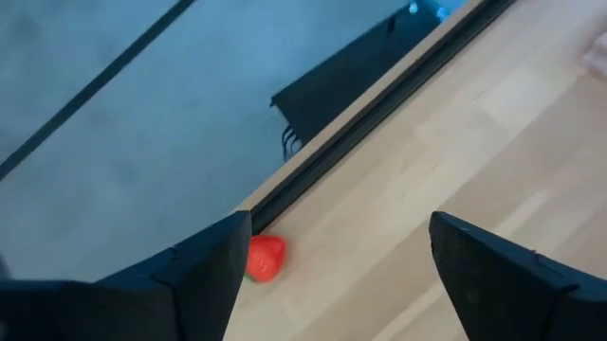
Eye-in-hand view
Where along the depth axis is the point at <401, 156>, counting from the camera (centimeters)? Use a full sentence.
The camera sees the point at <401, 156> at a depth of 31.9 cm.
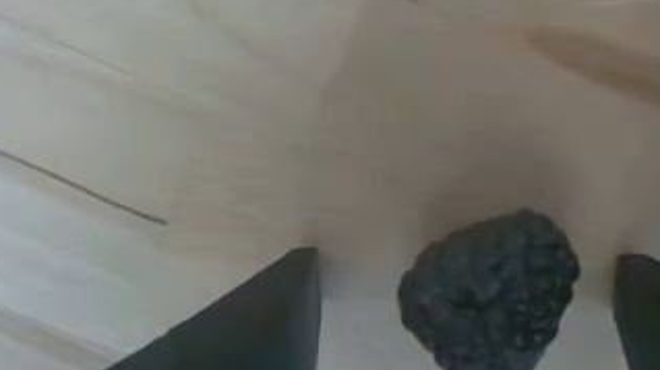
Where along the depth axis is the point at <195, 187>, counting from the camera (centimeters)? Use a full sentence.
The camera sees the point at <195, 187> at a depth of 10.7 cm.
